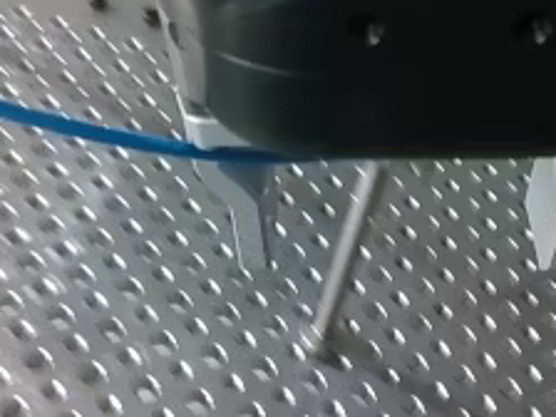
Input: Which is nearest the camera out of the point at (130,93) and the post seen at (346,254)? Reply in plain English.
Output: The post seen at (346,254) is the nearer one.
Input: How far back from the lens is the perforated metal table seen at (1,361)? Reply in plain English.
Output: Its depth is about 11.1 in.
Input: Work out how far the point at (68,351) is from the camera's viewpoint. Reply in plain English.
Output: Somewhere near 11.4 in.
